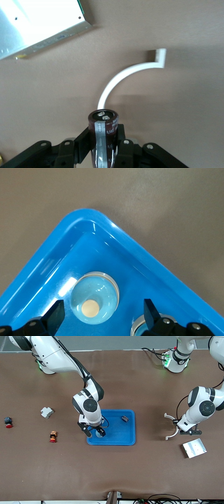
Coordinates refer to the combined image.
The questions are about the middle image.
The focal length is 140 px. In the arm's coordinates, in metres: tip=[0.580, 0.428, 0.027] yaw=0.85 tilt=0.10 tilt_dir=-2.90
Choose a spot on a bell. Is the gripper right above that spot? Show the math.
Bell: pixel (95, 299)
Where the gripper would land: (103, 301)
Offset right in the image ≈ -0.009 m
Offset up in the image ≈ 0.006 m
Image right, in the arm's axes = (cos(yaw), sin(yaw)) = (cos(0.85), sin(0.85)) = (0.660, 0.751)
Image up, in the arm's axes = (-sin(yaw), cos(yaw)) = (-0.751, 0.660)
Move = offset right · image right + offset up · image up = -0.009 · (0.660, 0.751) + 0.006 · (-0.751, 0.660) = (-0.010, -0.003) m
New position = tip + move = (0.580, 0.428) + (-0.010, -0.003) = (0.570, 0.425) m
Distance to move = √((-0.010)² + (-0.003)²) = 0.010 m
Lined up (within 0.02 m)? 0.010 < 0.02, so yes
